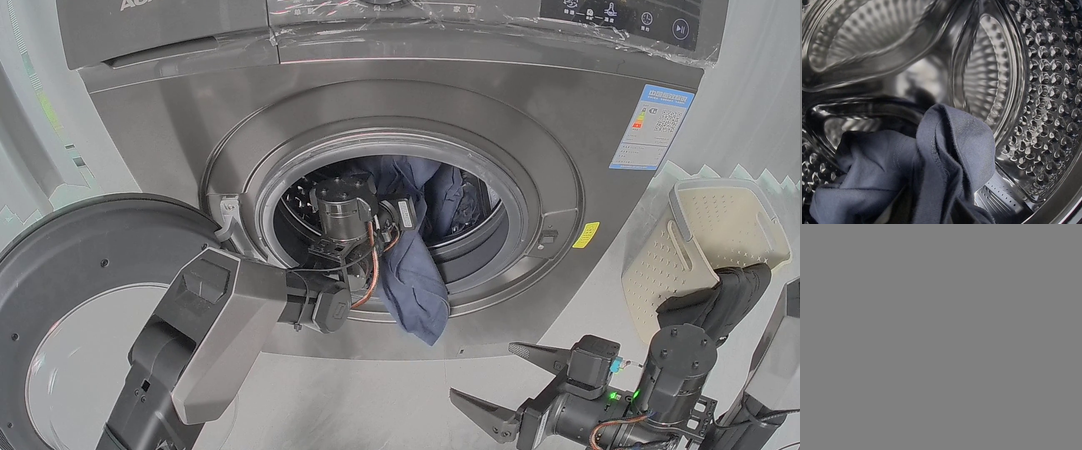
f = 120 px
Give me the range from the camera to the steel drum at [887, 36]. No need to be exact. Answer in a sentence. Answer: The z-distance from the camera to the steel drum at [887, 36] is 0.16 m.
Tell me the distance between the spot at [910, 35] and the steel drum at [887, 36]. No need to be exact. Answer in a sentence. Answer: The actual distance between the spot at [910, 35] and the steel drum at [887, 36] is close to 0.04 m.
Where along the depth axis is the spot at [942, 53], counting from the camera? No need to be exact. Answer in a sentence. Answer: From the viewpoint of this photo, the spot at [942, 53] is 0.18 m away.
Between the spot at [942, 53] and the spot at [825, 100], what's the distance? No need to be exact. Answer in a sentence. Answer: From the spot at [942, 53] to the spot at [825, 100] it is 0.22 m.
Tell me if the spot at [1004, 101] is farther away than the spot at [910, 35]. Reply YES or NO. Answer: YES
